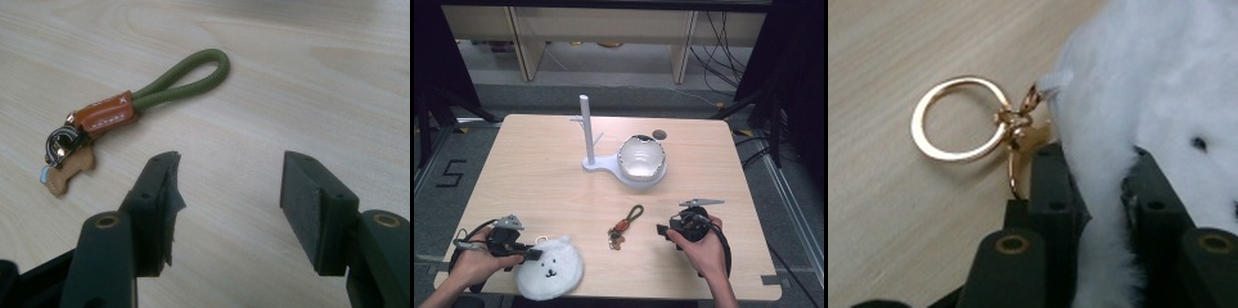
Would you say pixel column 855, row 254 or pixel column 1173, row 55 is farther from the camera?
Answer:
pixel column 1173, row 55
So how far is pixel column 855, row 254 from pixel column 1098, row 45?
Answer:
91 millimeters
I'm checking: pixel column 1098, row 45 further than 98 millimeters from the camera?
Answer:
yes
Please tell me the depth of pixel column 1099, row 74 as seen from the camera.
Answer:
121 millimeters
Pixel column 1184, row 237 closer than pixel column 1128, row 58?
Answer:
yes
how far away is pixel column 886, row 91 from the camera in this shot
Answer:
128 millimeters
